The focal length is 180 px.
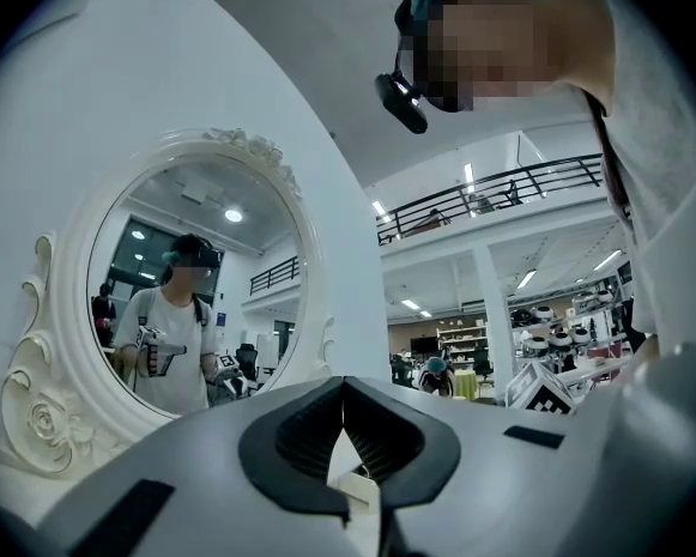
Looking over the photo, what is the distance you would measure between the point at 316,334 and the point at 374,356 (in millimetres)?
418

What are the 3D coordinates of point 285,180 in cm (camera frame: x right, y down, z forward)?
(-17.2, -27.8, 45.8)

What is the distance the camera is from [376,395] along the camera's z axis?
0.252 ft

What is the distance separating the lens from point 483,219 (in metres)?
2.34

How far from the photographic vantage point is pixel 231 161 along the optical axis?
13.89 inches

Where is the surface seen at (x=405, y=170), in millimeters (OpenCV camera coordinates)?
(1450, -2711, 4092)

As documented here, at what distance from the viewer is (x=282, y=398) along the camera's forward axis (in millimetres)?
73

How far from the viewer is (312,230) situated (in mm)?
515

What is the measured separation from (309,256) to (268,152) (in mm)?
311

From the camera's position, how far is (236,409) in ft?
0.19

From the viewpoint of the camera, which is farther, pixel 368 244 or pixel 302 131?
pixel 368 244

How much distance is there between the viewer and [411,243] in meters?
3.00

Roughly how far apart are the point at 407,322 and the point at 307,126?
6.52m

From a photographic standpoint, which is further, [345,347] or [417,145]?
[417,145]

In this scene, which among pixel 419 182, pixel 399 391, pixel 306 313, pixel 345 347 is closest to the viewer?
pixel 399 391

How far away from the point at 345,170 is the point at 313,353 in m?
1.05

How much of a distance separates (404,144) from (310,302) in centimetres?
461.8

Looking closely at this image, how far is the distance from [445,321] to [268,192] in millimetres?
6808

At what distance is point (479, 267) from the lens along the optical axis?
2286 millimetres

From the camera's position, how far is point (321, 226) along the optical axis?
589 mm

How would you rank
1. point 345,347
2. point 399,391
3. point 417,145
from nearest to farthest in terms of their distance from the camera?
point 399,391, point 345,347, point 417,145

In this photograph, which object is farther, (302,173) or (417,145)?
(417,145)

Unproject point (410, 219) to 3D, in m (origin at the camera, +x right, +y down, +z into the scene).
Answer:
(1.264, -1.196, 3.502)
